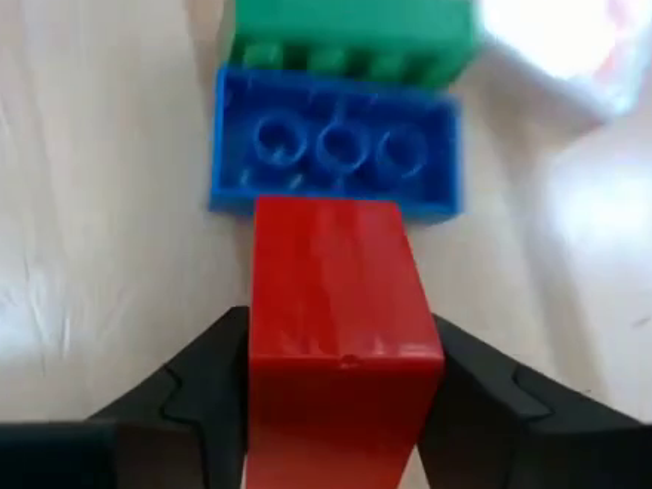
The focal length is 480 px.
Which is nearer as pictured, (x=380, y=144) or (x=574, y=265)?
(x=380, y=144)

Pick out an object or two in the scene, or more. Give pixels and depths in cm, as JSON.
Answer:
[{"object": "red brick", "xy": [341, 338], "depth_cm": 8.0}, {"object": "blue brick", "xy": [335, 141], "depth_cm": 12.3}]

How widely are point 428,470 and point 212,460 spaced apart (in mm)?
43

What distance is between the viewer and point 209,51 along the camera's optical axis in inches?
5.47

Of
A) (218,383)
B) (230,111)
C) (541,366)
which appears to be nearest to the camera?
(218,383)

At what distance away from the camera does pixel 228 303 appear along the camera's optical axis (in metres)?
0.129

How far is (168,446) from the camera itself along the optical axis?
4.6 cm

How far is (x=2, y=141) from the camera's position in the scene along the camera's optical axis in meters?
0.117

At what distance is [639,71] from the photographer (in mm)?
162

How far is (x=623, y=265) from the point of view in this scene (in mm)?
173

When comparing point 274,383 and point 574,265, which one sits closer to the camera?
point 274,383

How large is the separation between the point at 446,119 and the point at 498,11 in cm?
4.6

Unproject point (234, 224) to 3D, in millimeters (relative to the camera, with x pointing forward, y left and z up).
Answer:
(133, 26, 6)

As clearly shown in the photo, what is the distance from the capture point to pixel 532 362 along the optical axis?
15.6cm

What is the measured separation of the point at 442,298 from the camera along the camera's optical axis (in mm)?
149

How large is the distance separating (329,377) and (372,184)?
2.42 inches

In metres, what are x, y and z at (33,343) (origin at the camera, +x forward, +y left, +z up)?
(0.113, 0.072, -0.024)

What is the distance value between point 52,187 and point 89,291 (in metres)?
0.029
